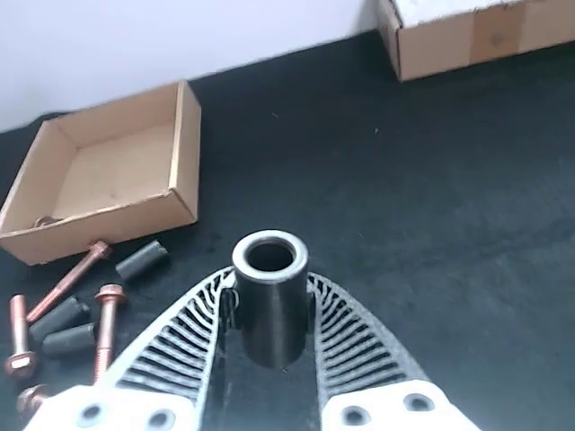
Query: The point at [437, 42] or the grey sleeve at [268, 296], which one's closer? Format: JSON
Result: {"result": "grey sleeve at [268, 296]"}
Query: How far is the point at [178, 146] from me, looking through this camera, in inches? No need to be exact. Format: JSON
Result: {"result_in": 13}
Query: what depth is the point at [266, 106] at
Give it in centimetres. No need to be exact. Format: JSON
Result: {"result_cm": 40}
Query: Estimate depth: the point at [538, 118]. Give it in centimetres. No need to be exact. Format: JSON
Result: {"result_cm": 30}
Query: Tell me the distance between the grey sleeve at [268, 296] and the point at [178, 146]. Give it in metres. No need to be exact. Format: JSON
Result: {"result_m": 0.25}
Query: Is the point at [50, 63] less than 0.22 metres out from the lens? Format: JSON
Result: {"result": false}
